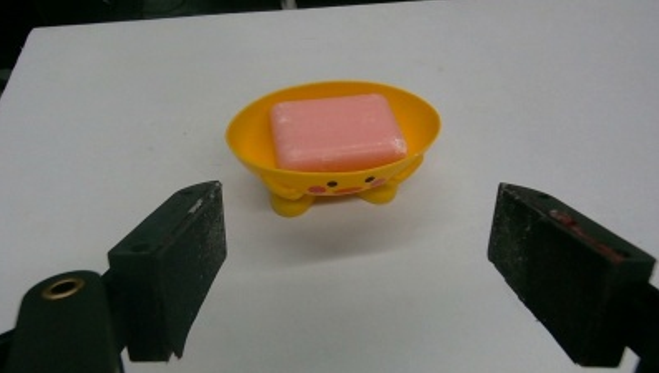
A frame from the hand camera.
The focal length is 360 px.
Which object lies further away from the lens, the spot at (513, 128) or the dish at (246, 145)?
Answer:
spot at (513, 128)
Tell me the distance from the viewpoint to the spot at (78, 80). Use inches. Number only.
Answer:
12
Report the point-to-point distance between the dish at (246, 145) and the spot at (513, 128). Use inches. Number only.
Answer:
9
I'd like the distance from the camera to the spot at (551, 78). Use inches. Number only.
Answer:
14
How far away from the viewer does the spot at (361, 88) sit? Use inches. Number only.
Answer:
9
